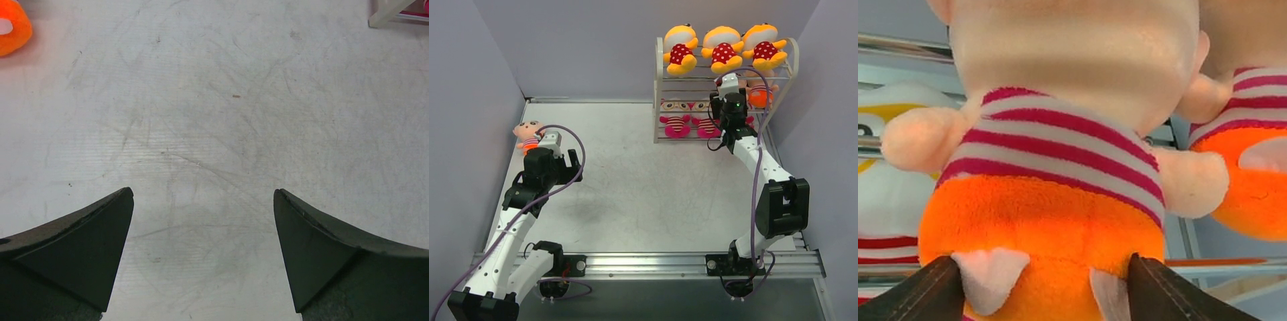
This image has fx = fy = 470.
Question: Compute the distance from the fingertips to the peach-faced doll at pixel (1061, 155). I need it in cm.
Answer: About 4 centimetres from the peach-faced doll at pixel (1061, 155).

